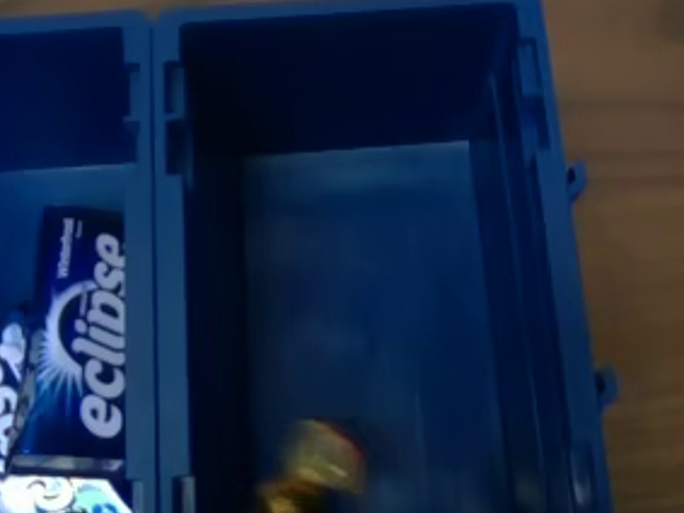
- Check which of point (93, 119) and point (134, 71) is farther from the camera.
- point (93, 119)
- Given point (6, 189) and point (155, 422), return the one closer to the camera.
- point (155, 422)
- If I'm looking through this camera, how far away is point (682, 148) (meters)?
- 0.282 m
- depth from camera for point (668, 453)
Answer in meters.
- 0.252 m
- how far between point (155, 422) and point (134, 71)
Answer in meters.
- 0.087 m
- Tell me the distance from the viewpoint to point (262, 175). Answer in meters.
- 0.276 m
